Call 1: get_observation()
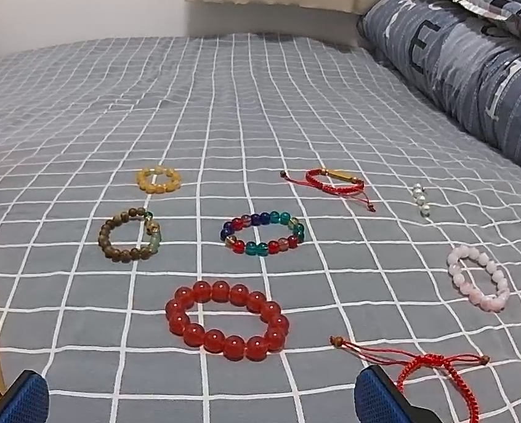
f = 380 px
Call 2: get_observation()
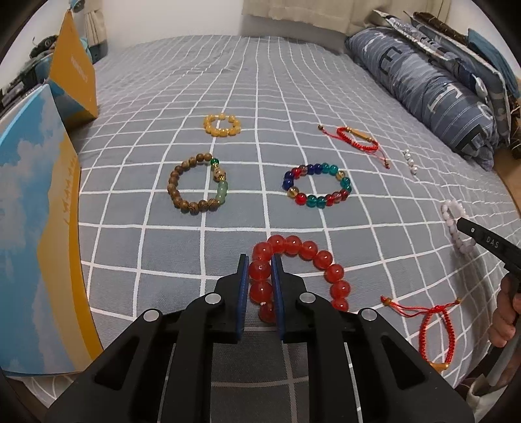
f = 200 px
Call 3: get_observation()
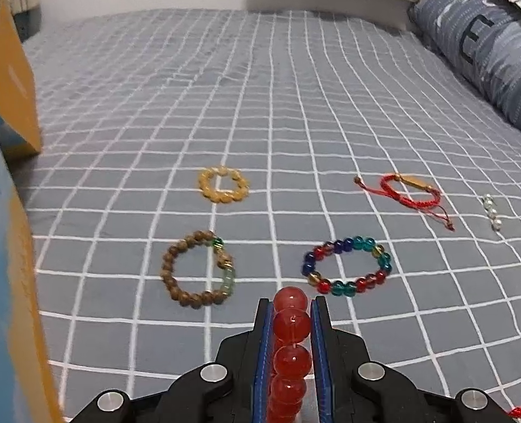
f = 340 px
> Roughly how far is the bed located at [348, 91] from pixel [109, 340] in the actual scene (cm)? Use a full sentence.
The distance from the bed located at [348, 91] to pixel [109, 340] is 60.0 cm.
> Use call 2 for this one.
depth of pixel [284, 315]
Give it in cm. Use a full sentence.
As far as I can tell, pixel [284, 315] is 6.9 cm from the camera.
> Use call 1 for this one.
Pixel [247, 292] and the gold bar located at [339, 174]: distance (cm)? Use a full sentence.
The real-world distance between pixel [247, 292] and the gold bar located at [339, 174] is approximately 23.8 cm.
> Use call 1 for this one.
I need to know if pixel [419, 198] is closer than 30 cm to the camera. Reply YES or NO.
NO
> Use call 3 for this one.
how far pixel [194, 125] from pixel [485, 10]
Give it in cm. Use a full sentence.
A straight line from pixel [194, 125] to pixel [485, 10] would be 85.7 cm long.
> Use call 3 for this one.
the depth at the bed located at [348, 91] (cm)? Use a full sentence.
Looking through the camera, the bed located at [348, 91] is about 62.0 cm away.
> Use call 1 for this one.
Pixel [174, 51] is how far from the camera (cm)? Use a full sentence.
Seen from the camera, pixel [174, 51] lies at a depth of 107.0 cm.
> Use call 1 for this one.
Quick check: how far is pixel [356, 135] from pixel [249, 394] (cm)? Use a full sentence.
The distance of pixel [356, 135] from pixel [249, 394] is about 51.6 cm.
